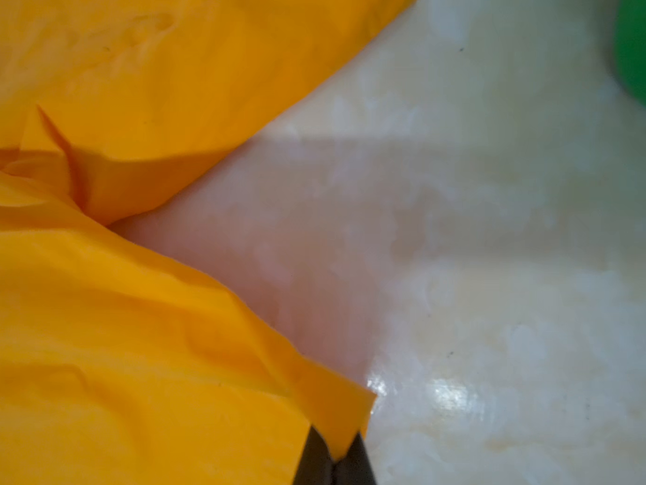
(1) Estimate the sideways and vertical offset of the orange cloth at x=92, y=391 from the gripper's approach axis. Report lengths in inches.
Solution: 4.9 in to the left / 2.0 in down
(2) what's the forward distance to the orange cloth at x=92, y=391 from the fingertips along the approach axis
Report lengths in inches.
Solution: ~2.1 in
